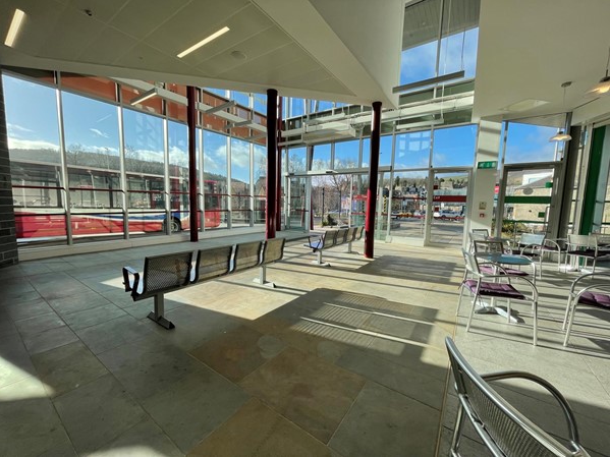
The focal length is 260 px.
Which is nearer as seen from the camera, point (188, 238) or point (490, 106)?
point (490, 106)

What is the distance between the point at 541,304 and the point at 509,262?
1225 mm

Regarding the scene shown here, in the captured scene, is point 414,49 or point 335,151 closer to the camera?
point 414,49

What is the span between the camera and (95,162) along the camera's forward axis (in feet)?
24.4

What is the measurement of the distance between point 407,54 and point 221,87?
23.2ft

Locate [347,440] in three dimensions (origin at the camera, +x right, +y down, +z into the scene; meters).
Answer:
(0.26, 1.28, 1.59)

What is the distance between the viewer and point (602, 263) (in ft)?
22.3

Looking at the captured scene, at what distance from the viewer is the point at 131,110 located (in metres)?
8.08

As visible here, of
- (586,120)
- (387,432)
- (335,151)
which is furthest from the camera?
(335,151)

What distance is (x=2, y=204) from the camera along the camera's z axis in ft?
17.6

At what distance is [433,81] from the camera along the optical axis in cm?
505

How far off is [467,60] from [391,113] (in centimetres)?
261

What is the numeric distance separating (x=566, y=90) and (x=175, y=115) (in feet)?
35.4

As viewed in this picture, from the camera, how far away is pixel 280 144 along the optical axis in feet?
39.9

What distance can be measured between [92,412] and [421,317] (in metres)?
3.37

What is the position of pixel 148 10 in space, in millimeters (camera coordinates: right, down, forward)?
(-1927, -2677, 3205)

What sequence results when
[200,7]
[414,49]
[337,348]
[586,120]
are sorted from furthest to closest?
[414,49], [586,120], [200,7], [337,348]

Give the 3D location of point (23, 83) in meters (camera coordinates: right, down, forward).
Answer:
(-6.65, -3.42, 6.17)

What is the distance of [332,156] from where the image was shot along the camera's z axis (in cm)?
1137

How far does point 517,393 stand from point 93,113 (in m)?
10.3

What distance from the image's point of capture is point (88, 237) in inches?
299

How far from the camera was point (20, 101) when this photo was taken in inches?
244

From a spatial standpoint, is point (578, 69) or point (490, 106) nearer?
point (578, 69)
